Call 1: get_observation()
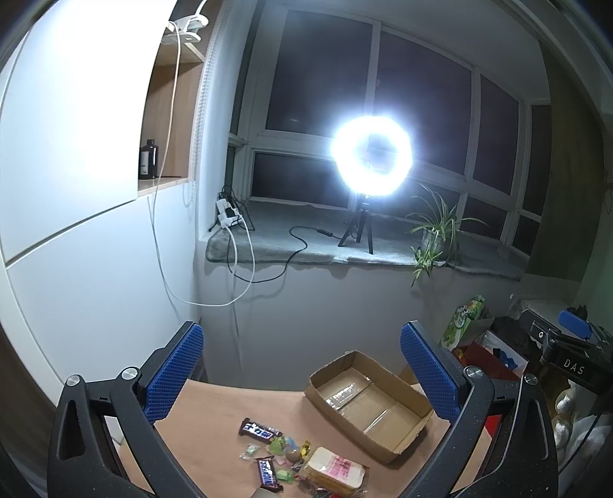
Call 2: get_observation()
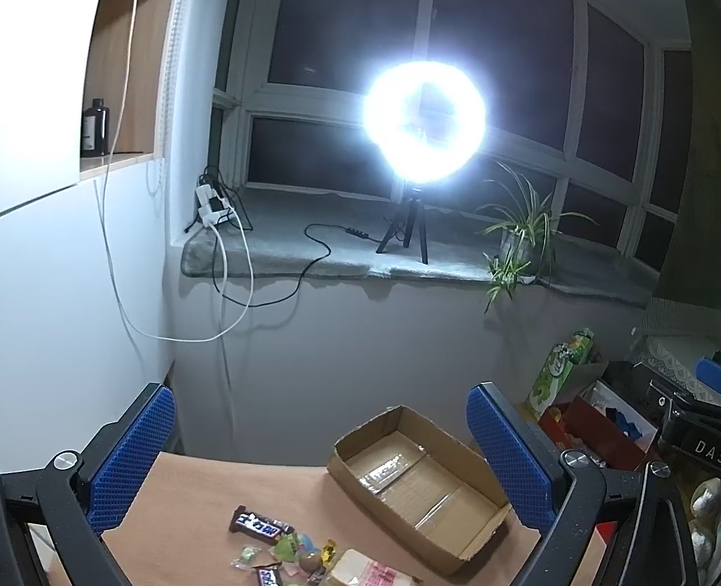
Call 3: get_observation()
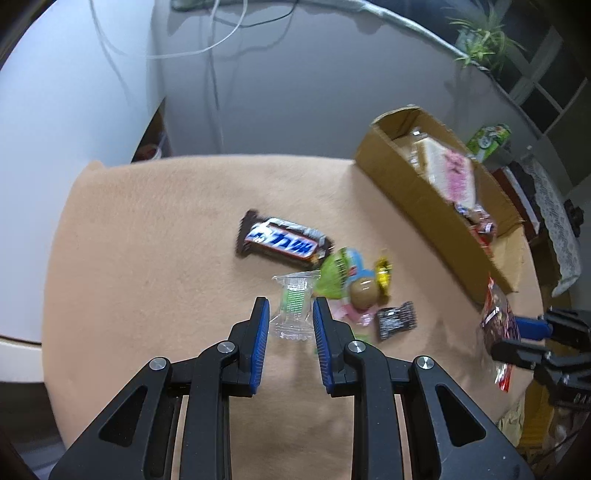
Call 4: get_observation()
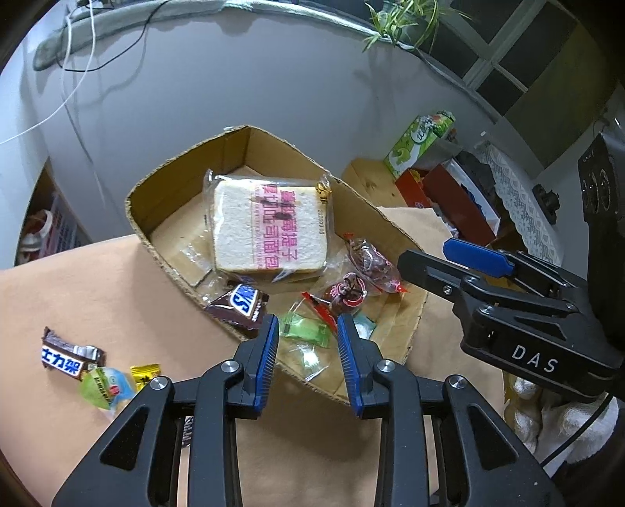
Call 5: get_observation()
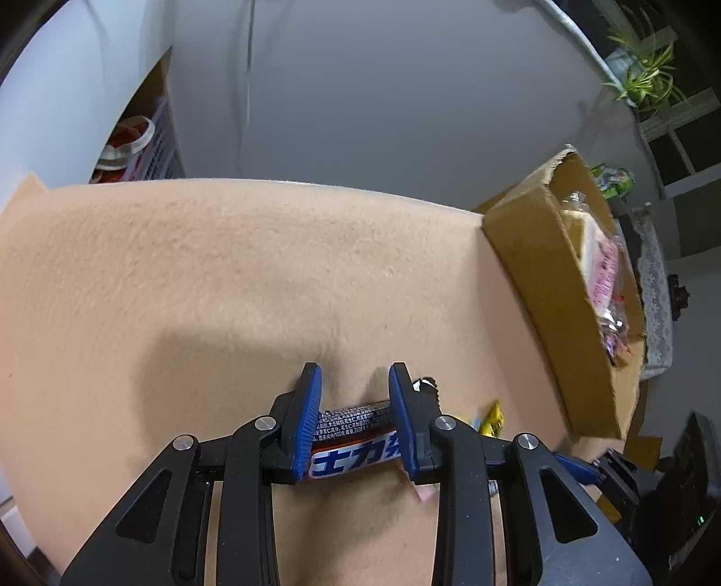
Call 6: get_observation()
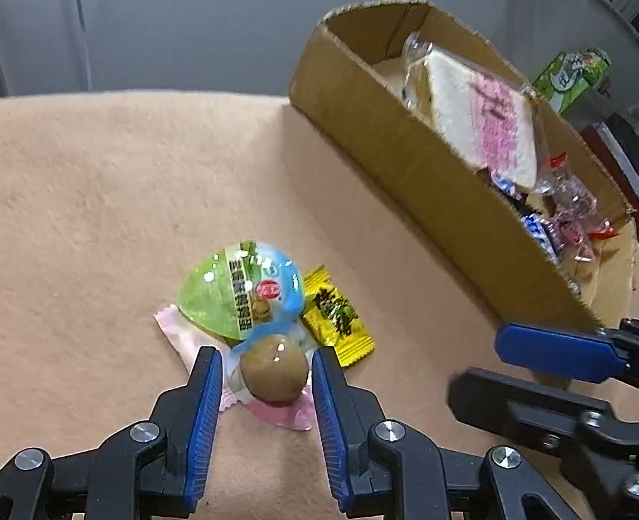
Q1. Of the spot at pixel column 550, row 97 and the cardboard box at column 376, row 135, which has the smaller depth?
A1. The cardboard box at column 376, row 135, I think.

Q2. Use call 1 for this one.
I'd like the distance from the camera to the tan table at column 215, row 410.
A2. 38.8 cm.

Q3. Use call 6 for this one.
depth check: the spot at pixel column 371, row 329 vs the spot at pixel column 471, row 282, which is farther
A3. I'd go with the spot at pixel column 471, row 282.

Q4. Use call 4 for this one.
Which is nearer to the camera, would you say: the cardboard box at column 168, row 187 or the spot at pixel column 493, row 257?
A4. Closer: the spot at pixel column 493, row 257

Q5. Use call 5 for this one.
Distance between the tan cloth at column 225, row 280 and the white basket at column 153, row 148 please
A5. It's about 52.0 cm.

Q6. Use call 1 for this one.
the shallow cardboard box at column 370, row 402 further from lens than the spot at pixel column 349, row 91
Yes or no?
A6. No.

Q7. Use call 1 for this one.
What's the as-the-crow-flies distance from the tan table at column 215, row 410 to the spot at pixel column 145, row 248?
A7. I get 37.0 cm.

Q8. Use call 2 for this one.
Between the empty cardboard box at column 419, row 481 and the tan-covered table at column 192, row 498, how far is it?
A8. Close to 34.1 cm.

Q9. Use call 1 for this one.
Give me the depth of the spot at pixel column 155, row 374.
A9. About 6.7 cm from the camera.

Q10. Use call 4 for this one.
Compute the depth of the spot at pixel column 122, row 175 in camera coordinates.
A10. 49.0 cm, roughly.

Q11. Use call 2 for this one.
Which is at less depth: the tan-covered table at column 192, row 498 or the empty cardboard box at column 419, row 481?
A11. Looks like the tan-covered table.

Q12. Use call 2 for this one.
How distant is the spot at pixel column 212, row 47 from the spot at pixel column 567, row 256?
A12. I'd say 147.2 cm.

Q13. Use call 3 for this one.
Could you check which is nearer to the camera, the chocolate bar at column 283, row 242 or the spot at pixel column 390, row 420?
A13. The spot at pixel column 390, row 420 is the nearer one.

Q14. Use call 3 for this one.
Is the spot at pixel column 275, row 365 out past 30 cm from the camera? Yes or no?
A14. No.

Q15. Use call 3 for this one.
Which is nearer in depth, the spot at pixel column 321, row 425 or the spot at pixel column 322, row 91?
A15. The nearer one is the spot at pixel column 321, row 425.

